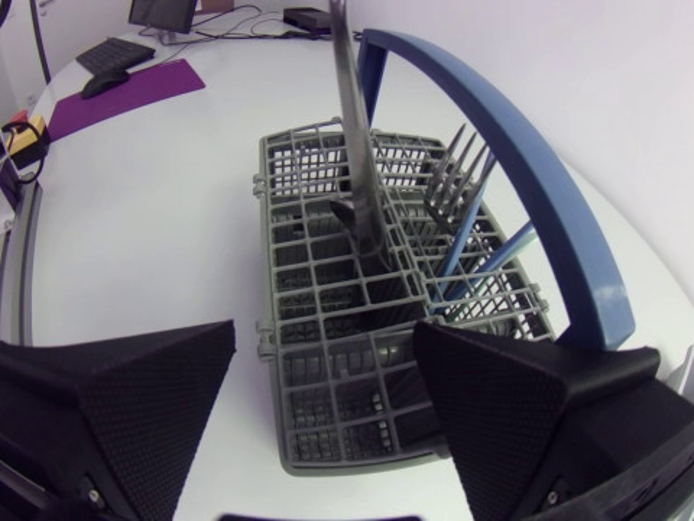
Depth estimate for the blue handle @ x=537, y=203, please. Roughly is fine. Tell me briefly.
Maybe 7 cm.

Which is the far one, the spot at pixel x=112, y=143 or the spot at pixel x=541, y=128? Answer in a sentence.
My answer is the spot at pixel x=541, y=128.

Of the spot at pixel x=230, y=460 and the spot at pixel x=129, y=89, which one is farther from the camera? Tell me briefly.
Probably the spot at pixel x=129, y=89.

I'm trying to figure out if the spot at pixel x=586, y=165 or the spot at pixel x=146, y=135 is closer to the camera. Which? Answer in a sentence.
The nearer one is the spot at pixel x=146, y=135.

What's the depth to the spot at pixel x=252, y=394? Roughly is fine. Answer in a sentence.
It's 23 cm away.

